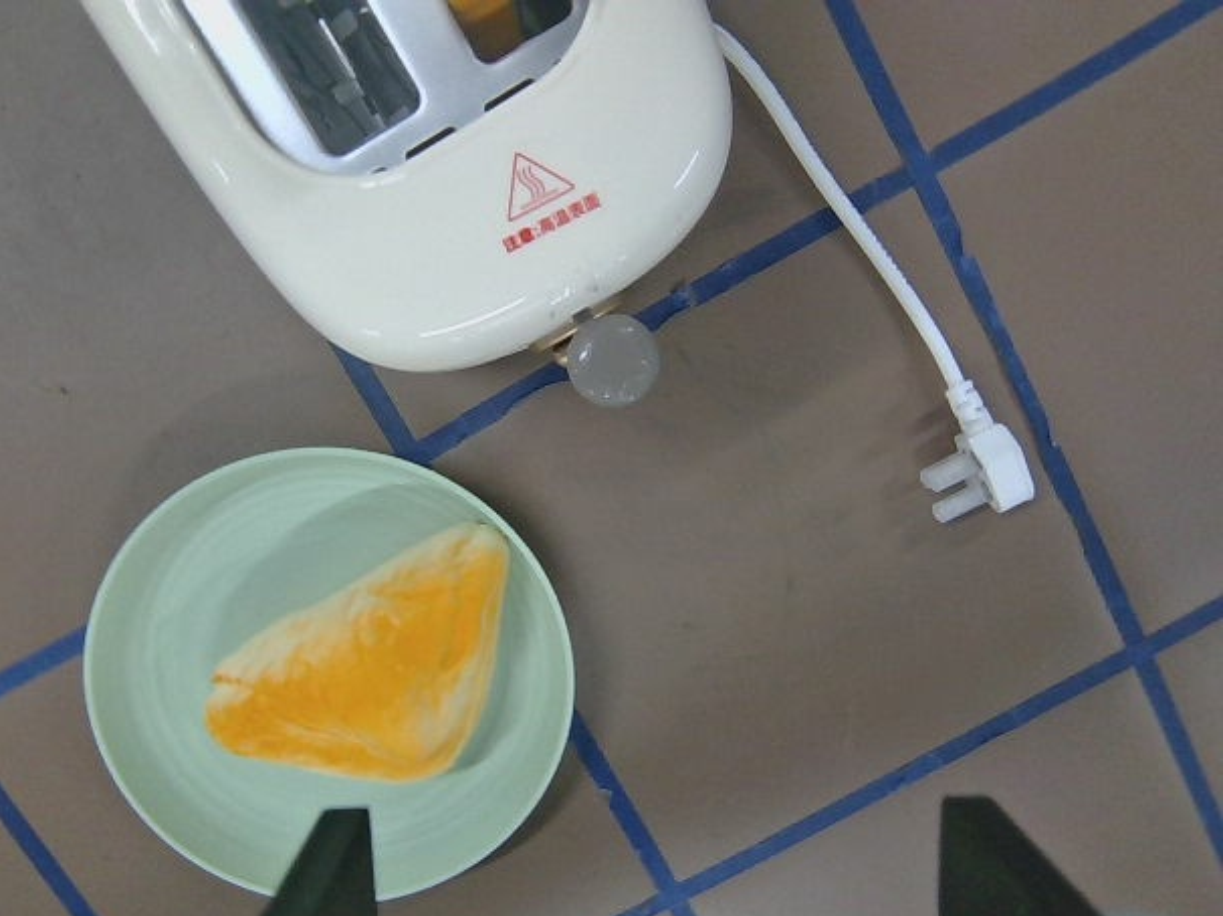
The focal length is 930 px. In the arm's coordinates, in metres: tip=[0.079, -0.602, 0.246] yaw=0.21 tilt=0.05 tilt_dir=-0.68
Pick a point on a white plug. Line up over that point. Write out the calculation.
White plug: pixel (991, 469)
Where the gripper would land: (591, 544)
Error right in the picture ≈ 0.162 m
Error up in the picture ≈ 0.032 m
Picture right, in the arm's axes = (cos(yaw), sin(yaw)) = (cos(0.21), sin(0.21)) = (0.978, 0.208)
Picture up, in the arm's axes = (-sin(yaw), cos(yaw)) = (-0.208, 0.978)
Move = error right × picture right + error up × picture up = 0.162 × (0.978, 0.208) + 0.032 × (-0.208, 0.978) = (0.152, 0.065) m
Goal = tip + move = (0.079, -0.602) + (0.152, 0.065) = (0.231, -0.537) m
Length of the move = √(0.152² + 0.065²) = 0.165 m
Lined up before the move (within 0.02 m)? 0.165 ≥ 0.02, so no
